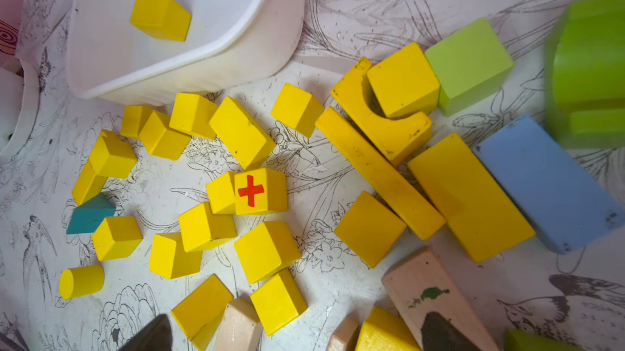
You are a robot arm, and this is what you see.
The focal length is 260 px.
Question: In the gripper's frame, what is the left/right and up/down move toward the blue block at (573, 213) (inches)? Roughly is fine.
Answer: 5 in right; 1 in up

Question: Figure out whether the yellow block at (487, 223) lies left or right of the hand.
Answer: right

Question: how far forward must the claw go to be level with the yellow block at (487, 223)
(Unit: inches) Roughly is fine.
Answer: 2 in

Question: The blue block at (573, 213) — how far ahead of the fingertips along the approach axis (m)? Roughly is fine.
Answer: 0.04 m

